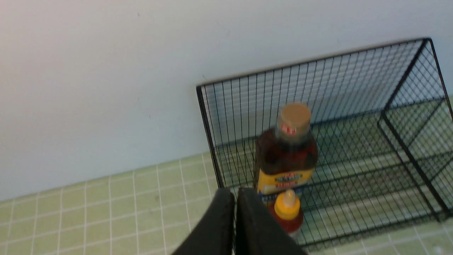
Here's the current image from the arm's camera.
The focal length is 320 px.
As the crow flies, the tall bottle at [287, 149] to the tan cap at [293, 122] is 40 mm.
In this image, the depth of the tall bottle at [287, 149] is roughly 376 mm.
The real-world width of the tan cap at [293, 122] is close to 33 mm.
